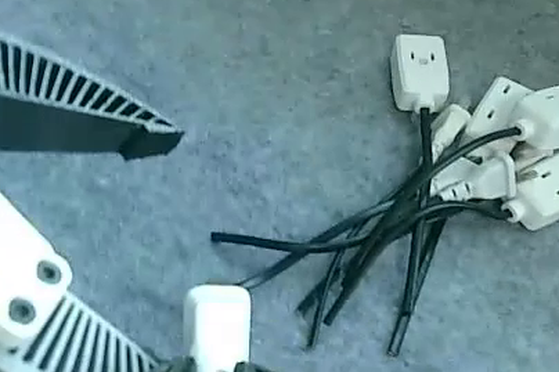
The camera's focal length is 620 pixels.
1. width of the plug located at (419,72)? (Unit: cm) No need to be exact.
3
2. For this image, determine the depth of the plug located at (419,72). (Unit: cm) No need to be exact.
34
